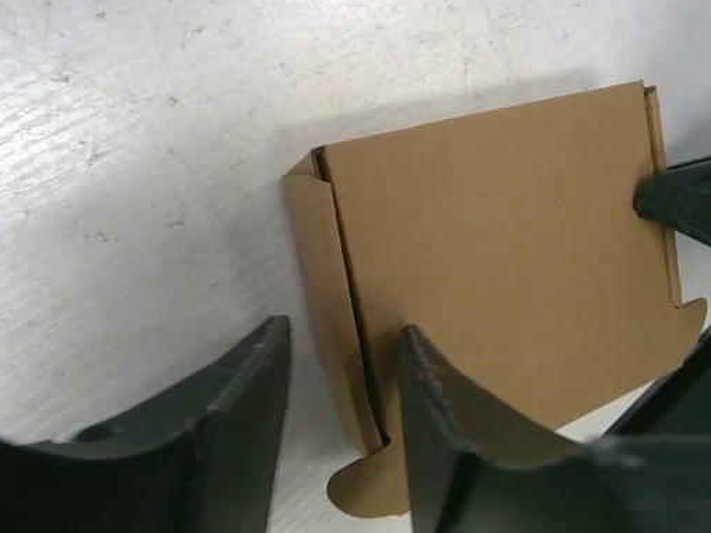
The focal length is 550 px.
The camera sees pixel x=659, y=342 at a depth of 20.1 cm.
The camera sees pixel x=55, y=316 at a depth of 13.5 cm.
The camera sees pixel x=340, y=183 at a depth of 14.4 cm.
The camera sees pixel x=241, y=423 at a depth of 9.5 cm.
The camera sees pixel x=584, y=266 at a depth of 18.0 cm.
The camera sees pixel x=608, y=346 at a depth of 18.9 cm.
